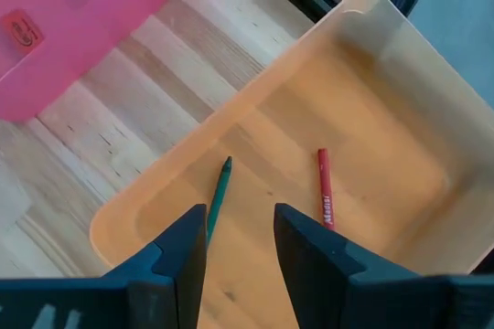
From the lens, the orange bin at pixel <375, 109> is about 26.4 cm away.
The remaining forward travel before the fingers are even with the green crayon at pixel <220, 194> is 12.5 cm.
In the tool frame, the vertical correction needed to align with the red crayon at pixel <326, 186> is 4.9 cm down.
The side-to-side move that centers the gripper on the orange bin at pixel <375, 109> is 13.1 cm right.
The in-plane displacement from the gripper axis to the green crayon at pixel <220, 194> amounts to 0.7 cm left and 5.2 cm down.
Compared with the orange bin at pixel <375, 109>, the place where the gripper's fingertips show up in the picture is lower.
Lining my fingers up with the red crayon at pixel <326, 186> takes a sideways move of 8.2 cm right.
